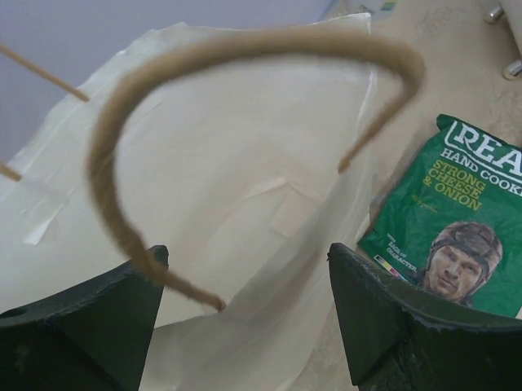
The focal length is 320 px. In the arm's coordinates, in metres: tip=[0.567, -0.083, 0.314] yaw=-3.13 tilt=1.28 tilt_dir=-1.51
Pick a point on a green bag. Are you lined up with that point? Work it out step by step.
Green bag: at (444, 234)
Where the gripper would land if lowered vertically: (290, 312)
Offset right in the image ≈ 0.204 m
Offset up in the image ≈ 0.091 m
Image right, in the arm's axes = (cos(yaw), sin(yaw)) = (cos(-3.13), sin(-3.13)) = (-1.000, -0.012)
Image up, in the arm's axes = (-sin(yaw), cos(yaw)) = (0.012, -1.000)
Move = offset right × image right + offset up × image up = 0.204 × (-1.000, -0.012) + 0.091 × (0.012, -1.000) = (-0.203, -0.093) m
New position = tip + move = (0.567, -0.083) + (-0.203, -0.093) = (0.364, -0.176) m
Length of the move = √((-0.203)² + (-0.093)²) = 0.223 m
Lined up (within 0.02 m)? 0.223 ≥ 0.02, so no
